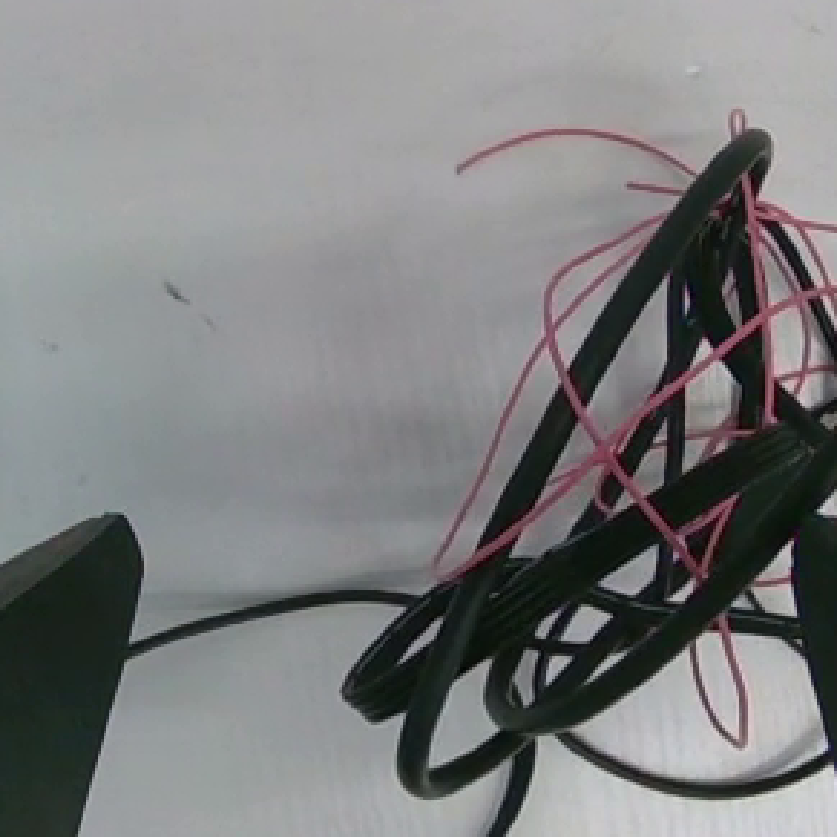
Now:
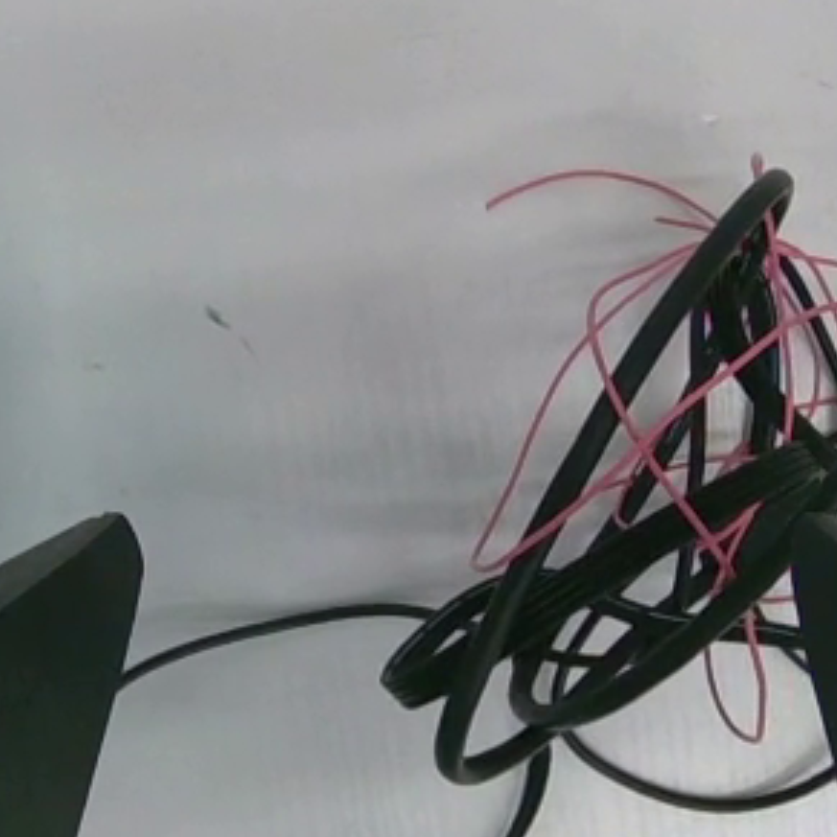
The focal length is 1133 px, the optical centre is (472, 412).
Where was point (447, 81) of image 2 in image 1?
[412, 37]
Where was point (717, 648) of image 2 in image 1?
[704, 641]
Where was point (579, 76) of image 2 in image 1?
[553, 27]
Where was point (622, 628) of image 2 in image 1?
[604, 617]
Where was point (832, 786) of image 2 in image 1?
[828, 772]
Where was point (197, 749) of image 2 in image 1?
[168, 742]
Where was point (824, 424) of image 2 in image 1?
[814, 394]
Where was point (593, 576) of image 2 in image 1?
[567, 573]
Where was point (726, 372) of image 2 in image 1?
[712, 341]
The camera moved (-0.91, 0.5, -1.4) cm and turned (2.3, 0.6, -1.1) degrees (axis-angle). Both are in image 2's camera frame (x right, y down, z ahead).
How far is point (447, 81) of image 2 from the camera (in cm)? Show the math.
Match in image 1: (412, 37)
Lens distortion: small
Without the rotation = (412, 37) rotated by (-2.3, -0.6, 1.1) degrees = (408, 85)
Shift in x = 408 - 447 = -39 px
Pixels from centre = 408 - 472 = -64 px
Depth = (focal length × move right - pixels from centre × move ahead) / shift = (1133 × (-0.91) - (-64) × (-1.4)) / (-39) = (-1031.03 - 89.6) / (-39) = -1120.63 / (-39) = 28.7 cm
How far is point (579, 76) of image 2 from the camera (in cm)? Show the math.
Match in image 1: (553, 27)
Lens distortion: small
Without the rotation = (553, 27) rotated by (-2.3, -0.6, 1.1) degrees = (547, 79)
Shift in x = 547 - 579 = -32 px
Pixels from centre = 547 - 472 = 75 px
Depth = (focal length × move right - pixels from centre × move ahead) / shift = (1133 × (-0.91) - 75 × (-1.4)) / (-32) = (-1031.03 - (-105)) / (-32) = -926.03 / (-32) = 28.9 cm
